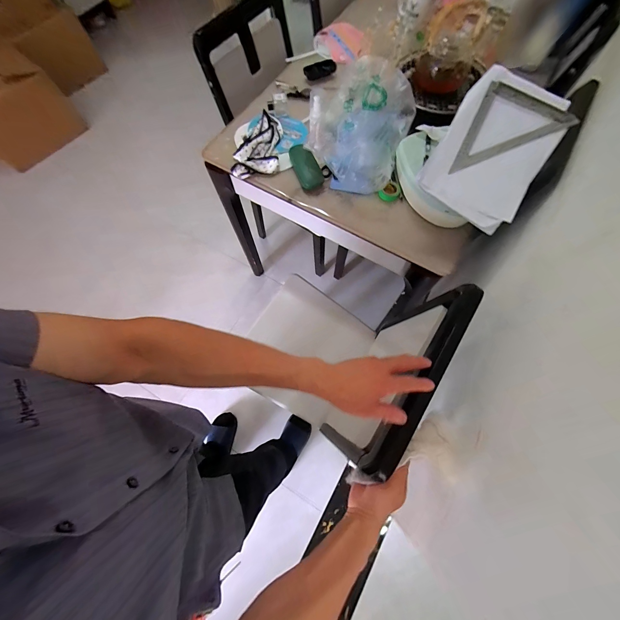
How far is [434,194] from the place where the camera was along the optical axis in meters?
0.62

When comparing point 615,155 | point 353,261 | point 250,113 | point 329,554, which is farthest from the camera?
point 353,261

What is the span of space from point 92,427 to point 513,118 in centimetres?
90.5

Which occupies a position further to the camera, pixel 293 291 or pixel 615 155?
pixel 293 291

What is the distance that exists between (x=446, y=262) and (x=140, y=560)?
0.75m

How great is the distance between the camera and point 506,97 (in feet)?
1.99

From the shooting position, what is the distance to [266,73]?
1004 millimetres

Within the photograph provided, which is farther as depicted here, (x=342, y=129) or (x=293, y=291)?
(x=293, y=291)

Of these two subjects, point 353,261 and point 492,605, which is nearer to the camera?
point 492,605

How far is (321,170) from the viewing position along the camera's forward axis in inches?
32.13

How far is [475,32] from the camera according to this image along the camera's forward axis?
72.5cm

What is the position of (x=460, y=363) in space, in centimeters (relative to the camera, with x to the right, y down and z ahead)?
(29.9, 10.7, 55.4)

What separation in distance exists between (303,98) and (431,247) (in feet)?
2.23

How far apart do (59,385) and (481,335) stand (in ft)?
2.07

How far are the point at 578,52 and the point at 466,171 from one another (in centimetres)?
83.1

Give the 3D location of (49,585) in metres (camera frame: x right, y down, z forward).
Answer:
(-0.164, 0.173, 0.176)

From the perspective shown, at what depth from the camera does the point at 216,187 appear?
3.178ft

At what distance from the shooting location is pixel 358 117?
2.237 ft

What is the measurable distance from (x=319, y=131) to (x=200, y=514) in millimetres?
827

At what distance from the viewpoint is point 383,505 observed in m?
0.41

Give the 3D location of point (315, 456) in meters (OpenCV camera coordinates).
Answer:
(0.024, 0.626, 1.194)

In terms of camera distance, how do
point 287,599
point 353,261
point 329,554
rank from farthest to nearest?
1. point 353,261
2. point 329,554
3. point 287,599

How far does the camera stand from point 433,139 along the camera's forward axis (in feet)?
2.35
